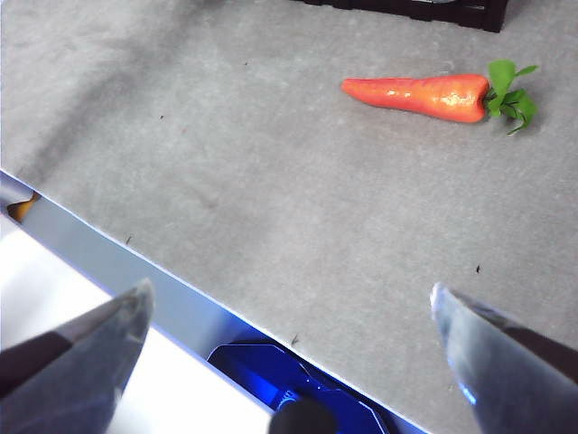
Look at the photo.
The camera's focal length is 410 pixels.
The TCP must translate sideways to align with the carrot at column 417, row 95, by 11.2 cm right.
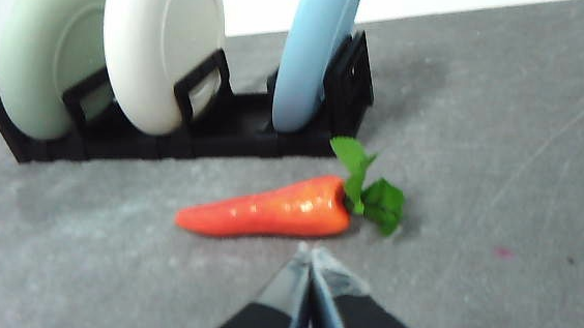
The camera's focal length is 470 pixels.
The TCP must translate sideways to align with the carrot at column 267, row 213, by 3.1 cm left.
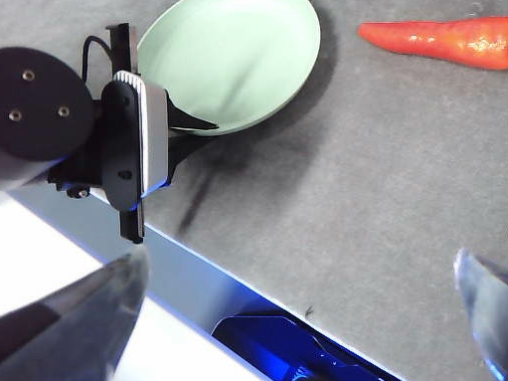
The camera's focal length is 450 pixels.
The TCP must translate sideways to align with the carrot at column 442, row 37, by 11.3 cm right.
